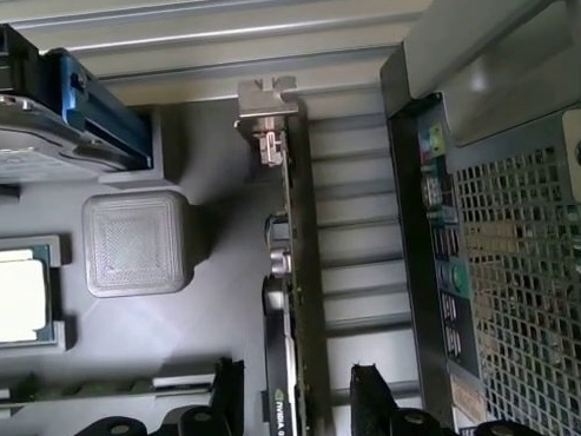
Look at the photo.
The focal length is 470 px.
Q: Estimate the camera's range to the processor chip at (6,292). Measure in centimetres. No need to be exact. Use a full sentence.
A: In camera coordinates, the processor chip at (6,292) has a depth of 24 cm.
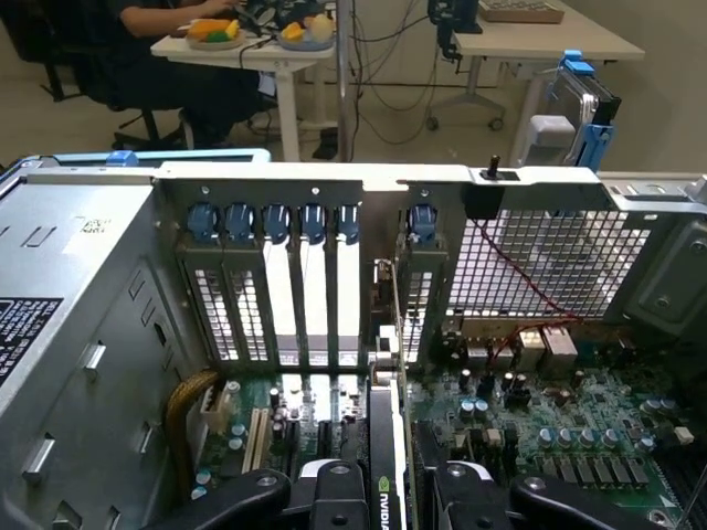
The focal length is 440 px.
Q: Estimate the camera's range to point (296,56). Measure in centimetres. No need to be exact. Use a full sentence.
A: In camera coordinates, point (296,56) has a depth of 139 cm.
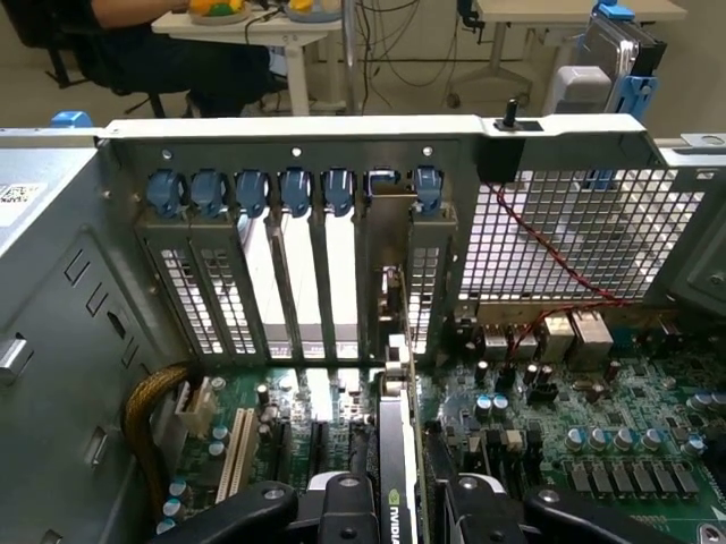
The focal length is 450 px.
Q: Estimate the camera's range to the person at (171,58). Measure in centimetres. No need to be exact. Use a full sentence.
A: In camera coordinates, the person at (171,58) has a depth of 170 cm.
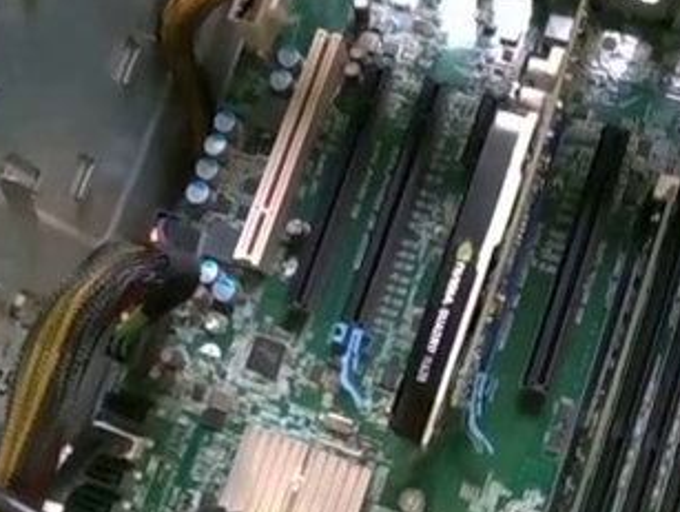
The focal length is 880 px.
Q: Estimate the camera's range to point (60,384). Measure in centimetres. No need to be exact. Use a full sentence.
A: In camera coordinates, point (60,384) has a depth of 22 cm.
